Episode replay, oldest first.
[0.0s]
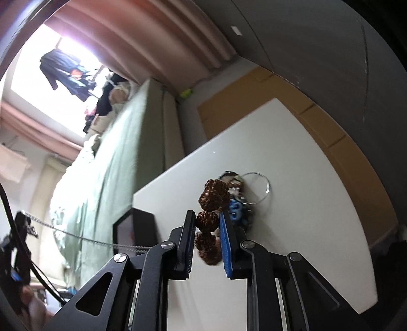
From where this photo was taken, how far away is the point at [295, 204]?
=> 16.1 centimetres
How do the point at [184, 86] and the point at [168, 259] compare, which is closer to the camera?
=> the point at [168, 259]
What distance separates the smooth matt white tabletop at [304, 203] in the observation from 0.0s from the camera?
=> 15.3 centimetres
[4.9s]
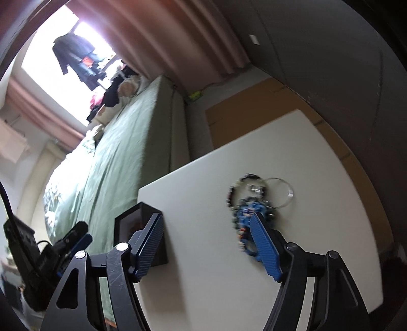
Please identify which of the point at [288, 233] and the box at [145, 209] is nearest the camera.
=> the point at [288, 233]
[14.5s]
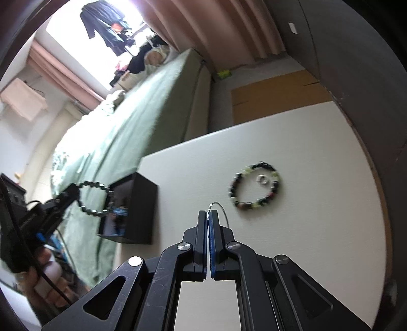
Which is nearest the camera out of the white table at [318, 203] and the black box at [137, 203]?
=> the white table
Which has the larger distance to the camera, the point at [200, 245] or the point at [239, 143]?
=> the point at [239, 143]
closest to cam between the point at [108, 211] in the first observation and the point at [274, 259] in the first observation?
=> the point at [274, 259] in the first observation
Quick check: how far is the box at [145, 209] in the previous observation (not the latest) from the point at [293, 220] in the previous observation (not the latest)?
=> 24.2 centimetres
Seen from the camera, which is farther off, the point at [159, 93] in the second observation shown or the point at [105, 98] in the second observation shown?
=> the point at [105, 98] in the second observation shown
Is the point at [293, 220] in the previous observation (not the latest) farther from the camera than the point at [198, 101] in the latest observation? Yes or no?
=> no
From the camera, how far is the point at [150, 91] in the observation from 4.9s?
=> 100.3 centimetres
